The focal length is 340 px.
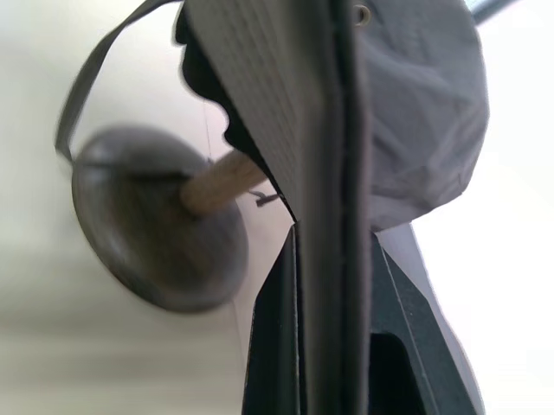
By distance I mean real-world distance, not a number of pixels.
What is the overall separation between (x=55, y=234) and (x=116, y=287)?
0.042 metres

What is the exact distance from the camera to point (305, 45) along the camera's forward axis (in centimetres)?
6.8

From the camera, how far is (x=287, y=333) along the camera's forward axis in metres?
0.063

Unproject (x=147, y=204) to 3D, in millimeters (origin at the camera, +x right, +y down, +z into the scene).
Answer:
(-78, -2, 214)

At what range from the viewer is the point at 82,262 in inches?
7.05

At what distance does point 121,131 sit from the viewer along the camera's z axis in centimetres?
22.0

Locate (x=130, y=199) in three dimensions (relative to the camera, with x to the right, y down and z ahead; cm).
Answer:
(-8.6, -0.5, 20.7)

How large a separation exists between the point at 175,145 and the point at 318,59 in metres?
0.201

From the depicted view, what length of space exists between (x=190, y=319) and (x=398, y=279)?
0.572 feet

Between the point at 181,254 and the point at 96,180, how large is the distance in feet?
0.222

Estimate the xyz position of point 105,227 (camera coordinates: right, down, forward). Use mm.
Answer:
(-95, 12, 192)

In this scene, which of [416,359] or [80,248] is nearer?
[416,359]

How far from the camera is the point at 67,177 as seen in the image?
19.2cm

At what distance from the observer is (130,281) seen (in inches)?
7.67

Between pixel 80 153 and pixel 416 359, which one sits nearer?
pixel 416 359

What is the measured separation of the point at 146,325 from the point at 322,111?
0.170 metres

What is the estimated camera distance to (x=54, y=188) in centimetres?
18.4

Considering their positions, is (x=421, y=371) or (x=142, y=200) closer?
(x=421, y=371)

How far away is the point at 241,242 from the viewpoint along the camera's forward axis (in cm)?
27.0

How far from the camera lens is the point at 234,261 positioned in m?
0.255

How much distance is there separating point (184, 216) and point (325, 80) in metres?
0.183
